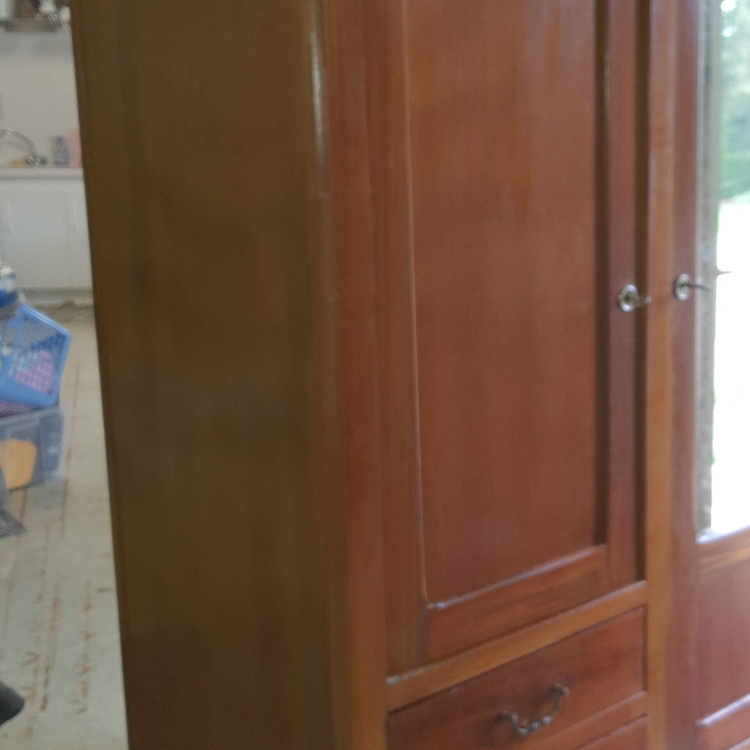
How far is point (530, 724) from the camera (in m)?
1.61
